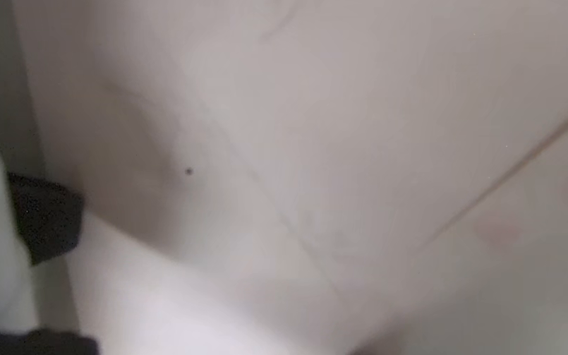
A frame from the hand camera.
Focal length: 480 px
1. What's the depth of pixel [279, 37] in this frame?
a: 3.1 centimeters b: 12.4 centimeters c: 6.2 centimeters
c
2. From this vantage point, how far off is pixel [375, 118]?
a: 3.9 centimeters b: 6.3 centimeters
b
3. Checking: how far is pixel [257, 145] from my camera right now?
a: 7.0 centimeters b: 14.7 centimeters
a
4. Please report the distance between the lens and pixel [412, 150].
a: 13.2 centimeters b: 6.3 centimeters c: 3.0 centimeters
b
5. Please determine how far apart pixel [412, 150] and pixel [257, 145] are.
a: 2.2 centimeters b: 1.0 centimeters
a
